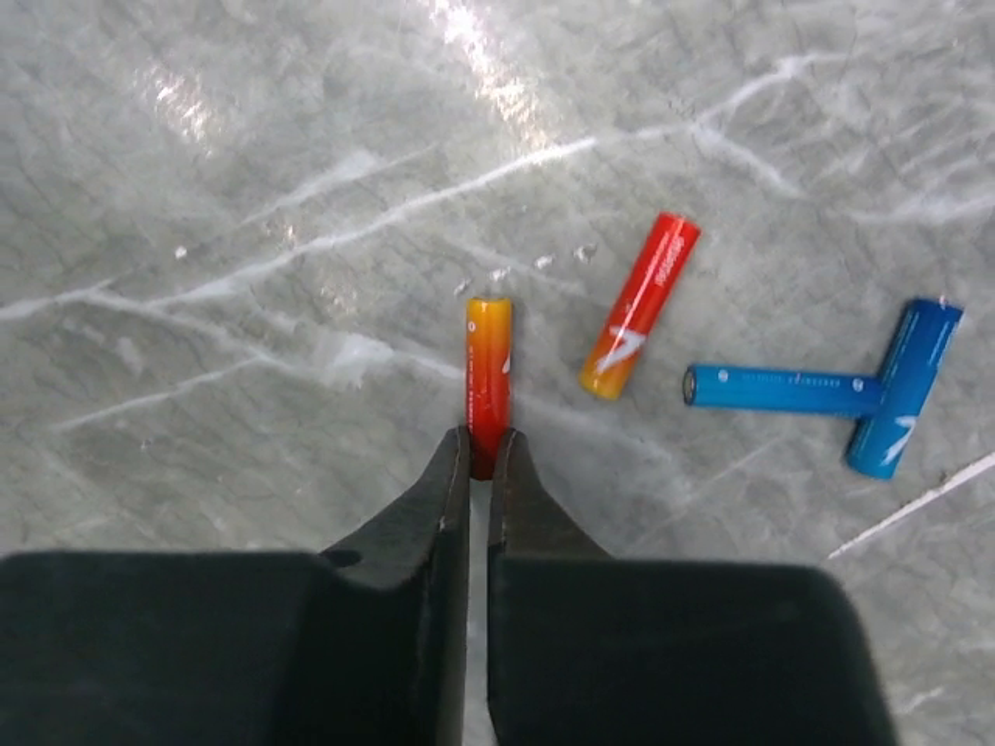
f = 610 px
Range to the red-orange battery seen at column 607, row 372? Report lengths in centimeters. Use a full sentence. The z-distance from the camera to the red-orange battery seen at column 607, row 372 is 13.8 centimeters.
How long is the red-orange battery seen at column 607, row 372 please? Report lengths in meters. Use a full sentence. The object referred to as the red-orange battery seen at column 607, row 372 is roughly 0.043 meters long.
